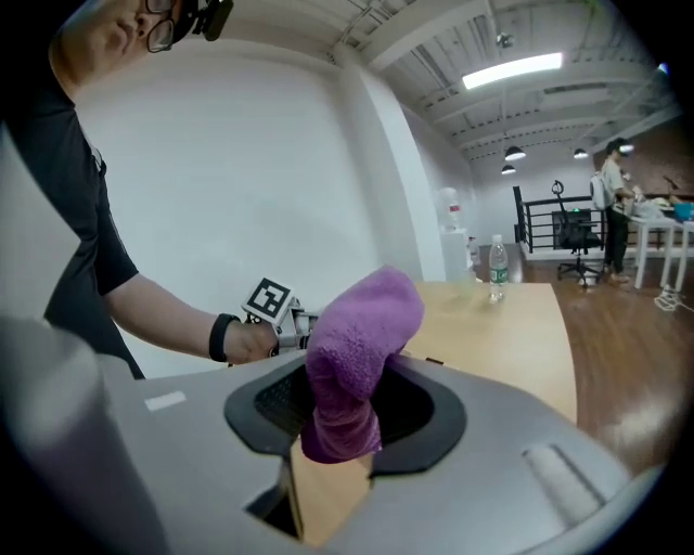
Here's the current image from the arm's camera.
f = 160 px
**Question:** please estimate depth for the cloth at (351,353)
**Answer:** 7.6 centimeters

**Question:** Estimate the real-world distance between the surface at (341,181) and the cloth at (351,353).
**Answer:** 115.7 centimeters

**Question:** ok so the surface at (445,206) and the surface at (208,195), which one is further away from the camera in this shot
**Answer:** The surface at (445,206)

